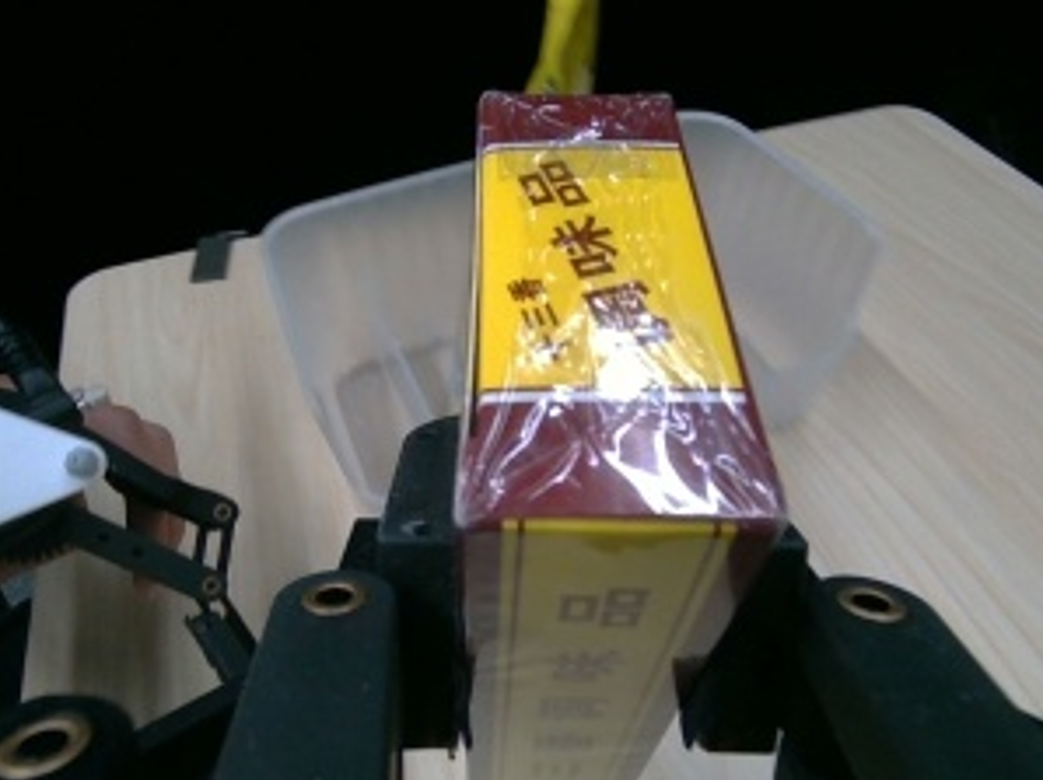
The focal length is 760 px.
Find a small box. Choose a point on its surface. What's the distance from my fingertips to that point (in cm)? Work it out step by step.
Where the fingertips would meet: pixel (542, 464), depth ≈ 11.2 cm
Small box: pixel (621, 487), depth ≈ 5.7 cm
Forward = object depth - fingertip depth = 5.7 - 11.2 = -5.5 cm
Right of the fingertips ≈ 0.2 cm
Down from the fingertips ≈ -0.1 cm
Straight-line distance = sqrt(forward^2 + right^2 + down^2) = sqrt((-5.5)^2 + 0.2^2 + (-0.1)^2) = 5.5 cm
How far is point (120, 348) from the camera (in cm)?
42.4
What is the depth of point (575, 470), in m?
0.058
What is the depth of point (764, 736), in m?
0.078
